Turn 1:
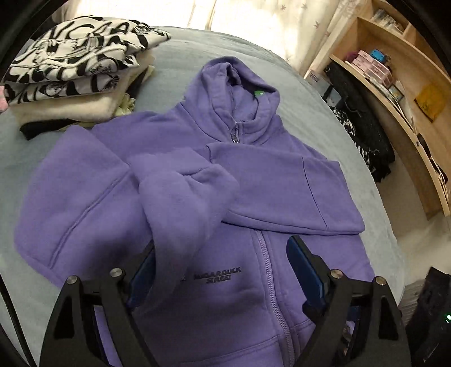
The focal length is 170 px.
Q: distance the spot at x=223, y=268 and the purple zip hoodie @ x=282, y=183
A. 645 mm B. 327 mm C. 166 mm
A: C. 166 mm
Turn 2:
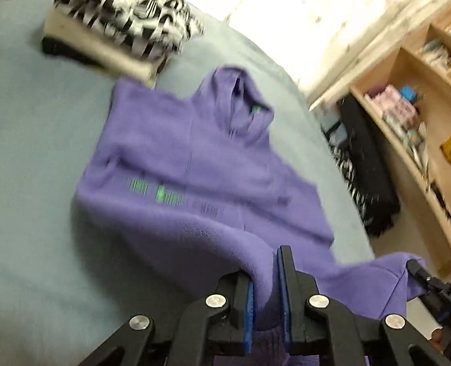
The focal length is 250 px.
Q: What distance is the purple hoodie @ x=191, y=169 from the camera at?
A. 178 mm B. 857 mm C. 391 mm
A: C. 391 mm
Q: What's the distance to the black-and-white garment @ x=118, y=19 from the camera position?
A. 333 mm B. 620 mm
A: A. 333 mm
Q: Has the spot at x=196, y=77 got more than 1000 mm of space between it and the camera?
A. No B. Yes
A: A. No
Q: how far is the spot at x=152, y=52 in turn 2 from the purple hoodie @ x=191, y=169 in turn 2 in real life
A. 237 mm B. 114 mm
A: A. 237 mm
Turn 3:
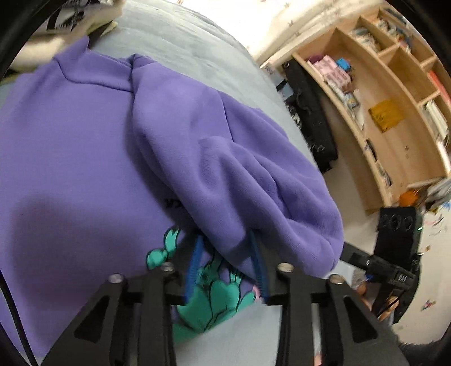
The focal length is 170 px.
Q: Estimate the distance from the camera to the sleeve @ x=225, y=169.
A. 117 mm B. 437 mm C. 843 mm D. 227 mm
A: A. 117 mm
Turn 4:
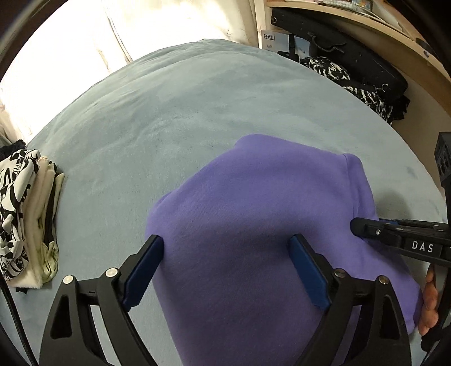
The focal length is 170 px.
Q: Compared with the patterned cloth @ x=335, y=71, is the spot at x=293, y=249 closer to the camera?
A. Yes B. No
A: A. Yes
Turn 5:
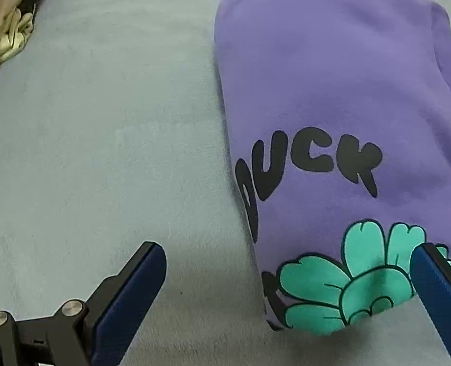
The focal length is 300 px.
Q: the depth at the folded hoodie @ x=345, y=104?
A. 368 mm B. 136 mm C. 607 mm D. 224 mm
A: B. 136 mm
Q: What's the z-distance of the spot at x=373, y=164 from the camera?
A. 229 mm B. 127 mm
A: B. 127 mm
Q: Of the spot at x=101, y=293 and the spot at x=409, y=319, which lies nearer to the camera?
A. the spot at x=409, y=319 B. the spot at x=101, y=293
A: B. the spot at x=101, y=293
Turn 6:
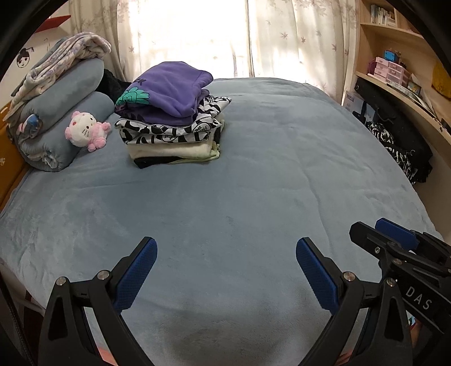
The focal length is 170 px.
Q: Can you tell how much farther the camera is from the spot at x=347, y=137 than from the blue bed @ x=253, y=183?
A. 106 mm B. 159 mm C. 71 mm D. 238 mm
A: B. 159 mm
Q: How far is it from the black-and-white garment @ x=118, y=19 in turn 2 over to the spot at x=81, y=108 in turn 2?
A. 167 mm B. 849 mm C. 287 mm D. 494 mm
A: A. 167 mm
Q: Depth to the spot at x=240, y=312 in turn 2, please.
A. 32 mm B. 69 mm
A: B. 69 mm
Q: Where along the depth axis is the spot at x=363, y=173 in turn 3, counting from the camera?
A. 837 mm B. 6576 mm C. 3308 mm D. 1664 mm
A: A. 837 mm
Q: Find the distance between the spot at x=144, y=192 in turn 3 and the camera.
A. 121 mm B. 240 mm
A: A. 121 mm
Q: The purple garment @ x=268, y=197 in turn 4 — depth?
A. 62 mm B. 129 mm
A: B. 129 mm
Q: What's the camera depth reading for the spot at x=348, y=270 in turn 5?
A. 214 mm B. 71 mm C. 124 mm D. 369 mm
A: C. 124 mm
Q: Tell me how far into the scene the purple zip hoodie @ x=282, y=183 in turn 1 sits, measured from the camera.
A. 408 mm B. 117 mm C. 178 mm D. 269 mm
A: D. 269 mm
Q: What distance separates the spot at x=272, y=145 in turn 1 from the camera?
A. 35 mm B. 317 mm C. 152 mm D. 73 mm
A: B. 317 mm
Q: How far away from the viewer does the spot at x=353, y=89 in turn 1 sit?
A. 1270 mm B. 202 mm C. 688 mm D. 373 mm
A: C. 688 mm
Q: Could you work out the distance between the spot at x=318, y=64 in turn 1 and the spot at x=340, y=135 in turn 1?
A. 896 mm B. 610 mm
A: A. 896 mm
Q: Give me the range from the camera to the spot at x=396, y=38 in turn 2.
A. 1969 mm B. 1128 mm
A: B. 1128 mm
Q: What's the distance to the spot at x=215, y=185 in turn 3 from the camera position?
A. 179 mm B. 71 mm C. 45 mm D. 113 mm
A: D. 113 mm
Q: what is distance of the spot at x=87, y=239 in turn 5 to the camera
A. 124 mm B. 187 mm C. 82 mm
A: B. 187 mm
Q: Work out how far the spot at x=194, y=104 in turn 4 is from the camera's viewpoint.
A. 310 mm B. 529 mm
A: A. 310 mm
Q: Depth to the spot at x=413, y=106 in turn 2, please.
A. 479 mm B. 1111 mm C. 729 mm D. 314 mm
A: B. 1111 mm
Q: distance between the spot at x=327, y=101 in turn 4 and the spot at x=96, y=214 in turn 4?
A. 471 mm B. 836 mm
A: A. 471 mm
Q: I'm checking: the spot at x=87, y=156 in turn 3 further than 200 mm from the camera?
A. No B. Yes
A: A. No
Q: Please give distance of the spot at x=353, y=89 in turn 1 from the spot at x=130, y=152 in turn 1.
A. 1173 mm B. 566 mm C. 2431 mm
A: A. 1173 mm
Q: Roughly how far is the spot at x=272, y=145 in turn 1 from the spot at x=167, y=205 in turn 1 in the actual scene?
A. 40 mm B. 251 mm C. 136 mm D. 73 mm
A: B. 251 mm
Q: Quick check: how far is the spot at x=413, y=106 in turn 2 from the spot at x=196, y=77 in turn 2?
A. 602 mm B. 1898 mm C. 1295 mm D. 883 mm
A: C. 1295 mm
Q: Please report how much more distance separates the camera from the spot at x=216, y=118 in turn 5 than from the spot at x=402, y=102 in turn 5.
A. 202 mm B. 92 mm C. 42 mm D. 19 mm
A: B. 92 mm
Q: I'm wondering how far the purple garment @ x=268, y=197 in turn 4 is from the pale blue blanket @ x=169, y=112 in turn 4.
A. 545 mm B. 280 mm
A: B. 280 mm
